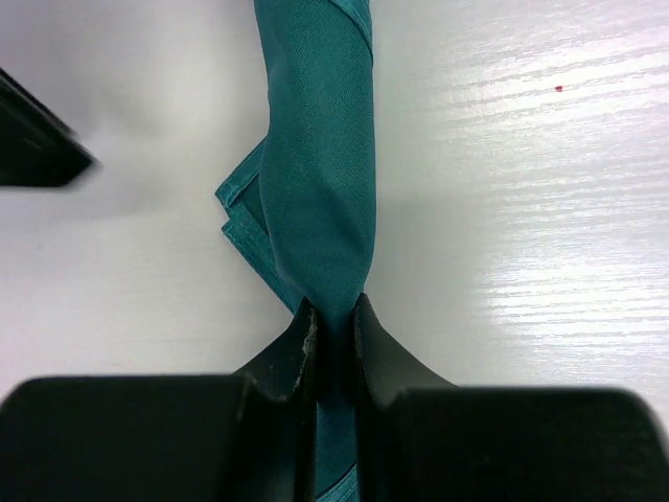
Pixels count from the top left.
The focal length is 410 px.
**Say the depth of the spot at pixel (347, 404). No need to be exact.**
The camera is 13 centimetres from the spot at pixel (347, 404).

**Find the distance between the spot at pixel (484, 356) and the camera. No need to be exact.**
That's 15 centimetres.

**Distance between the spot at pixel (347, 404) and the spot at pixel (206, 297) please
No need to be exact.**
Roughly 8 centimetres in a straight line.

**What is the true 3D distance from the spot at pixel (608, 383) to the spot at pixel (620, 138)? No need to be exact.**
Just about 8 centimetres.

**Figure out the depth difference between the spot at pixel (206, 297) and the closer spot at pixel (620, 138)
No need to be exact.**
Estimated 5 centimetres.

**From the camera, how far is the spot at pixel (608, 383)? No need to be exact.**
Roughly 14 centimetres.

